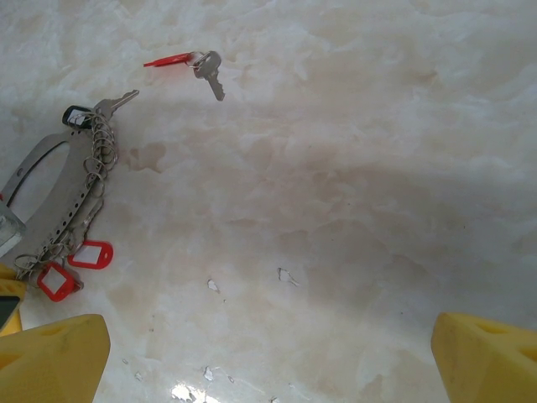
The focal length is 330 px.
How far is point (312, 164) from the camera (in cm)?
22.0
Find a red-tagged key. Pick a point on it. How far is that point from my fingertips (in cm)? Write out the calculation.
Where the fingertips would meet: pixel (270, 329), depth ~ 9.3 cm
Red-tagged key: pixel (94, 255), depth ~ 27.1 cm
Forward = object depth - fingertip depth = 27.1 - 9.3 = 17.8 cm
Right of the fingertips ~ -14.4 cm
Down from the fingertips ~ 0.6 cm
Straight-line distance = sqrt(forward**2 + right**2 + down**2) = sqrt(17.8**2 + (-14.4)**2 + 0.6**2) = 22.9 cm
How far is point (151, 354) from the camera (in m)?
0.225
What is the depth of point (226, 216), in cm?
23.4
